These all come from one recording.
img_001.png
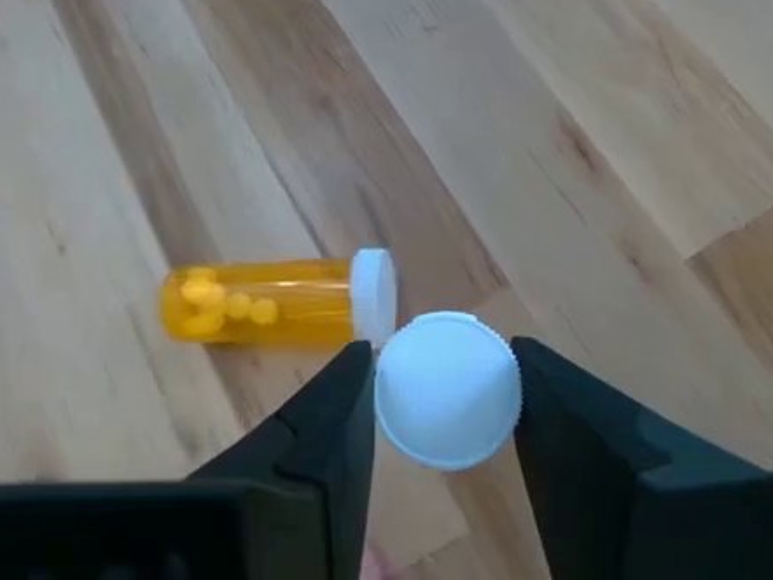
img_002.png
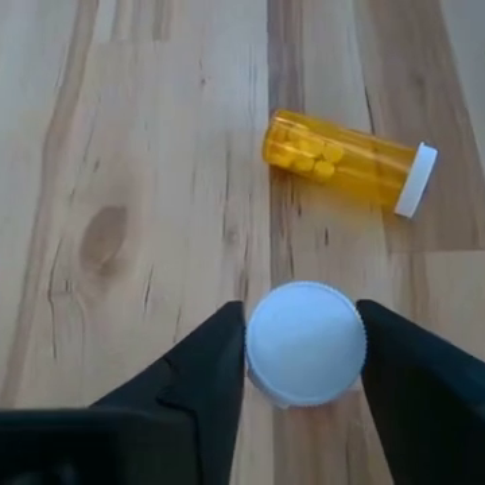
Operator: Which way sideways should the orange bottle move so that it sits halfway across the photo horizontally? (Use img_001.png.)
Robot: Right
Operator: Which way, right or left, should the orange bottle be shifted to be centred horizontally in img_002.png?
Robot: Left
